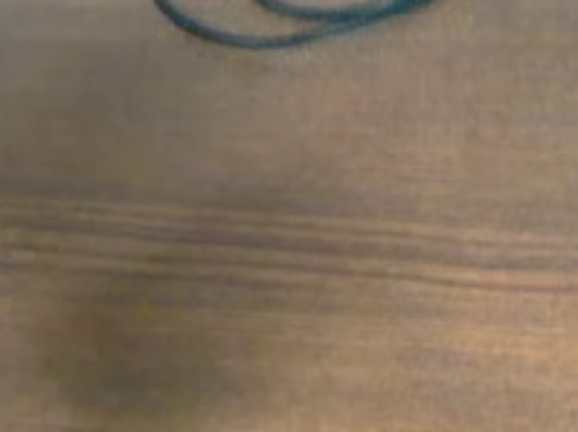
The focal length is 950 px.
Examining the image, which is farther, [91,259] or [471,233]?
[91,259]

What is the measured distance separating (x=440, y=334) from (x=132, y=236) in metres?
0.149

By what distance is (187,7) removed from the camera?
1.687 ft

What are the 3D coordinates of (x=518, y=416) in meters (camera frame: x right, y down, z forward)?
(0.088, 0.076, 0.362)

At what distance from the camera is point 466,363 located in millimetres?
378

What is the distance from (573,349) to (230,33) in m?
0.243

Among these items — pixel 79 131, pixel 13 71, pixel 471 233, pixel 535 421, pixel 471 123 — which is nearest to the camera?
pixel 535 421

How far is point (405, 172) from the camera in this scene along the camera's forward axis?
43.0cm

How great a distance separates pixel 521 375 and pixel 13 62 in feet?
1.038

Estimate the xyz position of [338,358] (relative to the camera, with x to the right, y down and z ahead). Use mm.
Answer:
(21, 57, 390)

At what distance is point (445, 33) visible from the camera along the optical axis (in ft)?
1.542

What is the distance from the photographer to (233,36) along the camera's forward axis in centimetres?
49.3

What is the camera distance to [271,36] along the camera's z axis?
0.492 m

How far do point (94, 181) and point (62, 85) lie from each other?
68 millimetres

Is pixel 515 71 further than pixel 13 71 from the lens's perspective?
No

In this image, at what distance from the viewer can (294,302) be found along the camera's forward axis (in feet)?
1.337

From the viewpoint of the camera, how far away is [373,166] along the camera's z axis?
17.14 inches

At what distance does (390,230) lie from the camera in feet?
1.364

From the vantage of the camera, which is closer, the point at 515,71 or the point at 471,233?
the point at 471,233

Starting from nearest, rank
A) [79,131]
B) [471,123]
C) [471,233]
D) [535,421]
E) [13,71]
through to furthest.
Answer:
[535,421] < [471,233] < [471,123] < [79,131] < [13,71]

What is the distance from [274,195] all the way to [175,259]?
0.053 metres

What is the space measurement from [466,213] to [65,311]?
0.180 meters

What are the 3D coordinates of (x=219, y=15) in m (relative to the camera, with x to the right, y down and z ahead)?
(-0.037, -0.109, 0.507)
